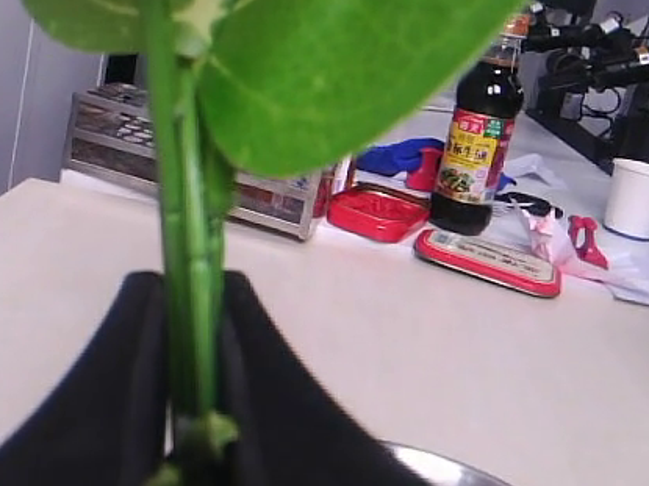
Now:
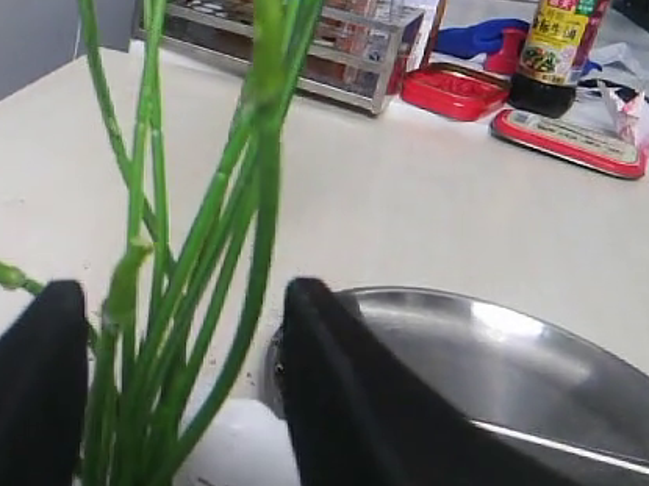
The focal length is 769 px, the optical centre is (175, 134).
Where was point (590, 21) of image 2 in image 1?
[498, 143]
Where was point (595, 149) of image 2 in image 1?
[512, 268]
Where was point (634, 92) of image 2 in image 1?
[547, 206]
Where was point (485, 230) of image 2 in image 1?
[410, 362]
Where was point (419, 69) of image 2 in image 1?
[344, 191]
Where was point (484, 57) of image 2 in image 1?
[405, 174]
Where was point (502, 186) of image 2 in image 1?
[426, 312]
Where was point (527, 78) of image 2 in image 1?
[445, 198]
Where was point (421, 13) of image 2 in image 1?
hidden
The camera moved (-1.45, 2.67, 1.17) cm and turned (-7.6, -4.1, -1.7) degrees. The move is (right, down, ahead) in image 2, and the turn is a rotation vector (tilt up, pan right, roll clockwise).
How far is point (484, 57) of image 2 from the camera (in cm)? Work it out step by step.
Match in image 1: (405, 174)
Lens distortion: small
With the camera's turn undone = (405, 174) rotated by (7.6, 4.1, 1.7) degrees = (467, 79)
Shift in y = 79 - 57 = 22 px
Pixels from centre = 79 - 134 = -55 px
Depth = (focal length · move down - pixels from centre · move ahead) / shift = (769 · 2.67 - (-55) · 1.17) / 22 = (2053.23 - (-64.35)) / 22 = 2117.58 / 22 = 96.3 cm
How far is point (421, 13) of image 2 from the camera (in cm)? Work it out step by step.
Match in image 1: hidden, so can't triangulate
Depth ≈ 77.6 cm
